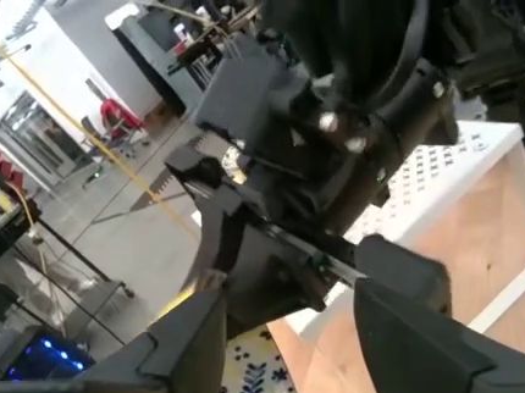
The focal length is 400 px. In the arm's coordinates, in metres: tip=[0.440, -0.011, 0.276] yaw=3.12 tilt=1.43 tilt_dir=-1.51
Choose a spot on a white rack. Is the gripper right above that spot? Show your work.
White rack: at (473, 177)
Going straight down, the gripper lands: below the image
Offset right in the image: about 0.111 m
Offset up in the image: about 0.188 m
Image right, in the arm's axes = (cos(yaw), sin(yaw)) = (cos(3.12), sin(3.12)) = (-1.000, 0.022)
Image up, in the arm's axes = (-sin(yaw), cos(yaw)) = (-0.022, -1.000)
Move = offset right * image right + offset up * image up = 0.111 * (-1.000, 0.022) + 0.188 * (-0.022, -1.000) = (-0.115, -0.186) m
Target = tip + move = (0.440, -0.011) + (-0.115, -0.186) = (0.325, -0.197) m
Length of the move = sqrt((-0.115)^2 + (-0.186)^2) = 0.219 m
Lined up (within 0.02 m)? 0.219 >= 0.02, so no
